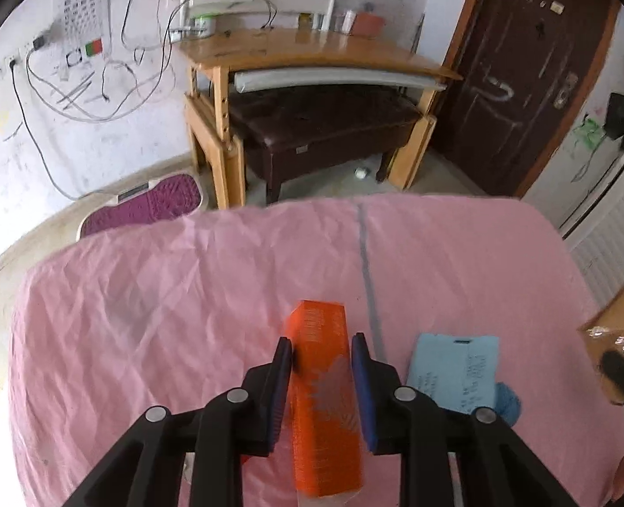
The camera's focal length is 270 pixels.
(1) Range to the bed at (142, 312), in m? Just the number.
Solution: 0.127
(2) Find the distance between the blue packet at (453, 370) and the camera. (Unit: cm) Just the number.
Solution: 12.3
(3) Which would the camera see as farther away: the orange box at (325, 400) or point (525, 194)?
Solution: point (525, 194)
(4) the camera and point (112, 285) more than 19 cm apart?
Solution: No
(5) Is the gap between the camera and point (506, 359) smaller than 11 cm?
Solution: No
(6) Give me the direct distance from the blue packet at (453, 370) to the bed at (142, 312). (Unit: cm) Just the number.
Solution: 17.6
